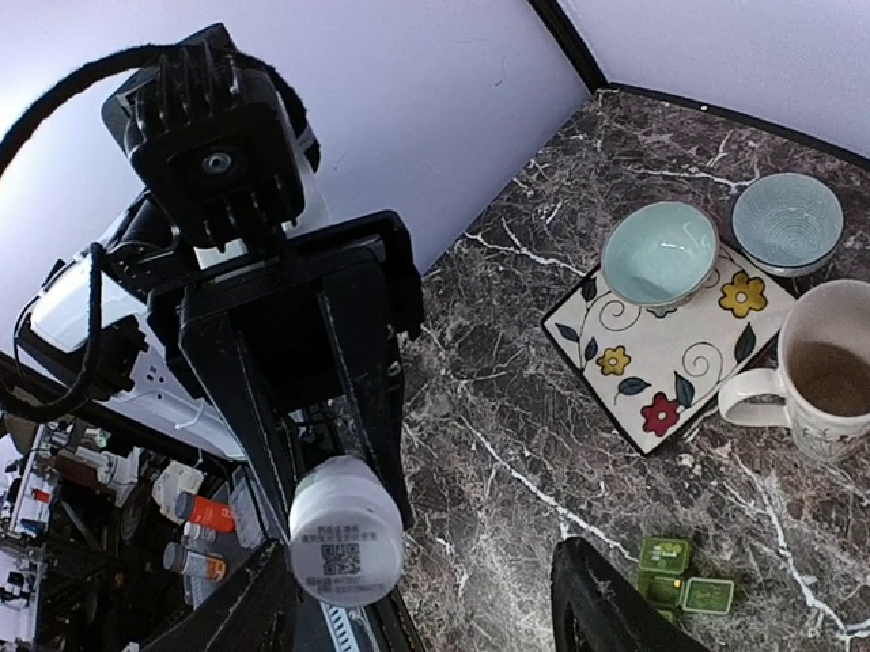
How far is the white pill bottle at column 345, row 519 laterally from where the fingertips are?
0.7 inches left.
